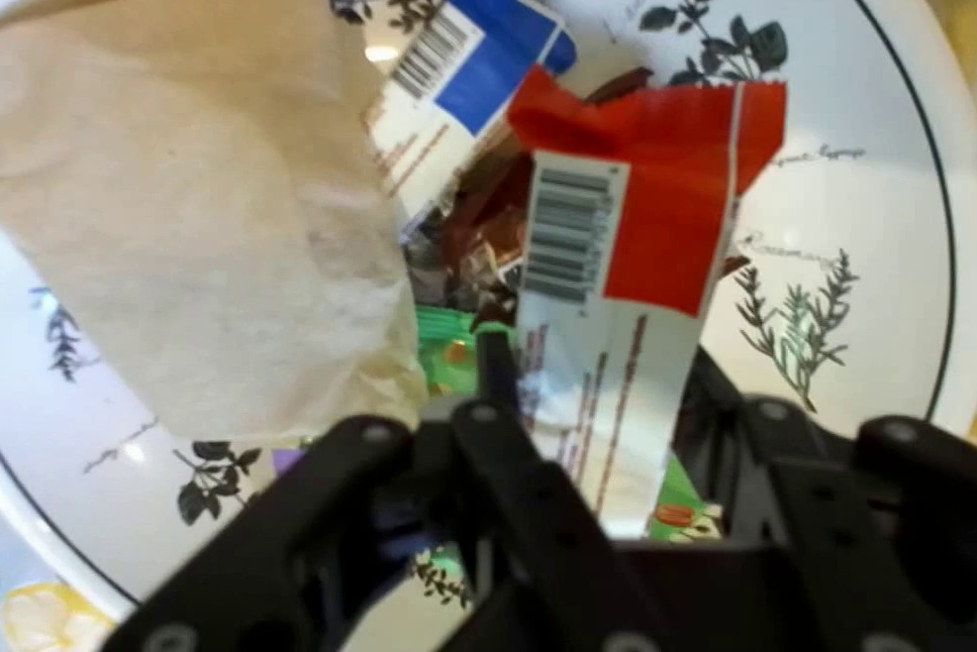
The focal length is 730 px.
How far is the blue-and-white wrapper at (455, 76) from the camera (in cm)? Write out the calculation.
Physical span ≈ 6.6 cm
Edges: (379, 154), (530, 0)
Span in pixels = sqrt((530 - 379)^2 + (154 - 0)^2) = 216 px
Distance = focal length * physical span / span in pixels = 730 * 6.6 / 216 = 22.3 cm
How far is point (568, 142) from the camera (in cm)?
13.9
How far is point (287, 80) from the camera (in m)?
0.213
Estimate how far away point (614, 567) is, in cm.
8.2
